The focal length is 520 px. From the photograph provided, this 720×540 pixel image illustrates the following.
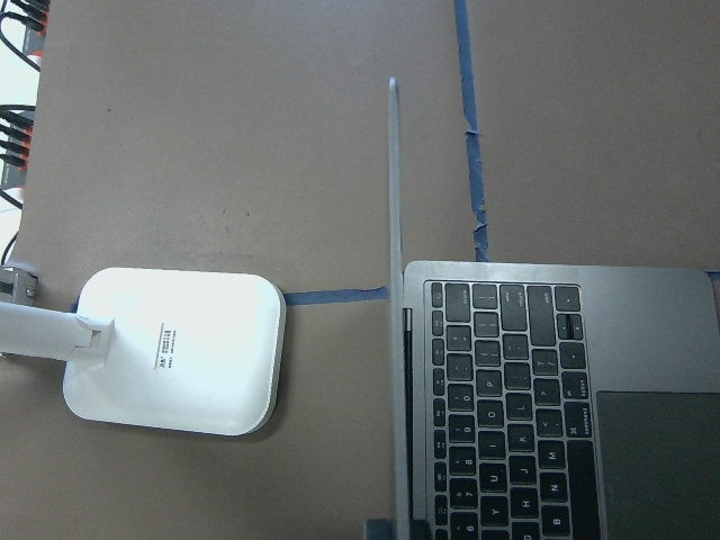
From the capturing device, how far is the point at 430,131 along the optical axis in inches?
16.75

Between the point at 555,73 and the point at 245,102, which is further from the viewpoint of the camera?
the point at 245,102

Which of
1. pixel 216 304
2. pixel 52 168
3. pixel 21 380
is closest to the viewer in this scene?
pixel 216 304

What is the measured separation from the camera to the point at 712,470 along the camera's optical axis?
334mm

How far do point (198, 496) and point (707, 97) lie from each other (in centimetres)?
48.6

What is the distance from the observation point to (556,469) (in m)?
0.350

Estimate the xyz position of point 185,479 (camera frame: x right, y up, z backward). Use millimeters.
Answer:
(-132, -155, -393)

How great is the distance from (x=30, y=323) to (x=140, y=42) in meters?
0.302

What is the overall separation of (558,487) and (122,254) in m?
0.384

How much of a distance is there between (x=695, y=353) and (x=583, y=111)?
19.6 cm

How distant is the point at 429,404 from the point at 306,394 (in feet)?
0.300

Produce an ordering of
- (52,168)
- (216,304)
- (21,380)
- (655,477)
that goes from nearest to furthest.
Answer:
(655,477) → (216,304) → (21,380) → (52,168)

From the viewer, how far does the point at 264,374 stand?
384 mm

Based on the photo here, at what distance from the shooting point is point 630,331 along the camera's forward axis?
1.185 feet

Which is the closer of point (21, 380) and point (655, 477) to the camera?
point (655, 477)

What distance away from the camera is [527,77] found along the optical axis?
0.422 m

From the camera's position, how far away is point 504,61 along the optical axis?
0.429m

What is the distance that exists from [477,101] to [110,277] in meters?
0.328

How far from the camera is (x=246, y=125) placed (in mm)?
456

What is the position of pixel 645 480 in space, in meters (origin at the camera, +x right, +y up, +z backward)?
(0.185, -0.135, -0.339)

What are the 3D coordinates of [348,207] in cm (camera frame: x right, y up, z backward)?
(-1.0, 5.3, -42.2)

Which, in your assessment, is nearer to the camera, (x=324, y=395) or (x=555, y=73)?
(x=324, y=395)

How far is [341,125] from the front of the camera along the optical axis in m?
0.441
